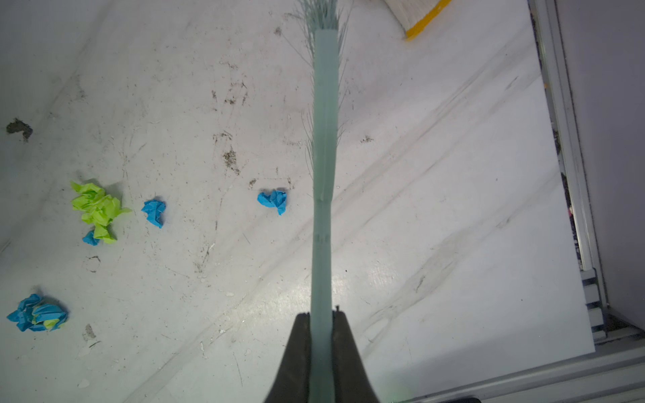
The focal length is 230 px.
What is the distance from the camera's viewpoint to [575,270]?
0.26 m

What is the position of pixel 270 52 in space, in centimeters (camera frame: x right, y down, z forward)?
(-5.3, -14.6, 24.8)

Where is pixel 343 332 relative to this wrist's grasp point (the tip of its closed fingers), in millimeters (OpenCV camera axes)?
(10, -6, -15)

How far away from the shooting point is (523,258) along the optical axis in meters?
0.26

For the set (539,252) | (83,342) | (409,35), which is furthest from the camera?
(83,342)

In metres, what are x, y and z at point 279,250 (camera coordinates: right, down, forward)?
(-0.046, 0.061, 0.269)

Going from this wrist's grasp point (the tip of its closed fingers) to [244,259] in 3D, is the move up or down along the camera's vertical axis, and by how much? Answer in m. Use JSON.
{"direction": "down", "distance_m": 0.021}

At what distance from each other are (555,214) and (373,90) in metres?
0.24

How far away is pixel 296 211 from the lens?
26.3 centimetres

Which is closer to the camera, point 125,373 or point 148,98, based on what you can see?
point 148,98

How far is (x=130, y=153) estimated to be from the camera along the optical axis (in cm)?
26.5

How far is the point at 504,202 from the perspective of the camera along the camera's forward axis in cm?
25.3

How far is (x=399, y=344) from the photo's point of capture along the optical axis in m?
0.27

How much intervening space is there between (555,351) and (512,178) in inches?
7.90

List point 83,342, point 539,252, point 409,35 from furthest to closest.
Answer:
1. point 83,342
2. point 539,252
3. point 409,35

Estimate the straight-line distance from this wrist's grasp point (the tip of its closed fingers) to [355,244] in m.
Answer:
0.18

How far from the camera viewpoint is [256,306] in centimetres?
27.6

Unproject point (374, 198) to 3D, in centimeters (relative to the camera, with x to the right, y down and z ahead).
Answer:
(6.3, 0.3, 25.9)

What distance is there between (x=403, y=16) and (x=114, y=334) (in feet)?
1.60

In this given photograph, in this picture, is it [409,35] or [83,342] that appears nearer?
[409,35]

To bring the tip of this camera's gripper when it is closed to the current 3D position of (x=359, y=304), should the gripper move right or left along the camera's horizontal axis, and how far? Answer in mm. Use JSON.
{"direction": "right", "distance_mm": 50}

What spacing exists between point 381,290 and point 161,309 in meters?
0.27

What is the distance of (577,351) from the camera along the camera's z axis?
0.871 feet

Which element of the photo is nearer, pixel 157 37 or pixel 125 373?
pixel 157 37

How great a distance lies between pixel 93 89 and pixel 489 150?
45.1cm

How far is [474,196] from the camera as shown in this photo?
10.00 inches

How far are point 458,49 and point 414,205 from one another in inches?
6.33
